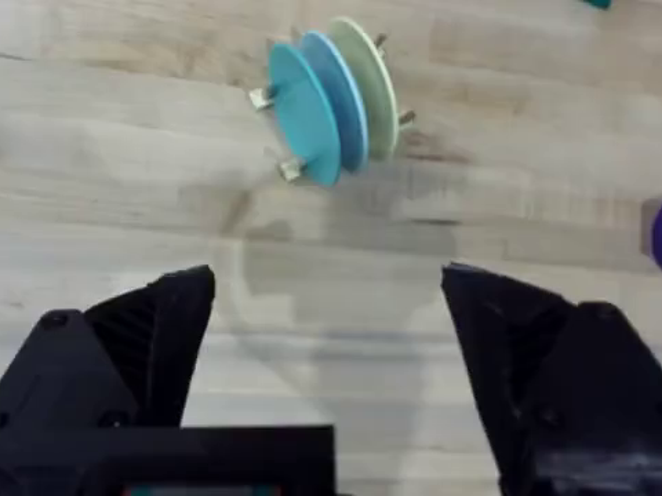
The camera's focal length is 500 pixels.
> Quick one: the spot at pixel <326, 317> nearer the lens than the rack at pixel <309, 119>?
No
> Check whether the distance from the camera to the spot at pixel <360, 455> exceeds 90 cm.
No
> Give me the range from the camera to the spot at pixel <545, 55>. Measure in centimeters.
48.9 cm
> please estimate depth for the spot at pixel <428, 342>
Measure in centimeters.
49.9 cm
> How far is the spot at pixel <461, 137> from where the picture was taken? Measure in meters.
0.483 m
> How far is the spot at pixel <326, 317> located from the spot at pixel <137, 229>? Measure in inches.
7.5 in
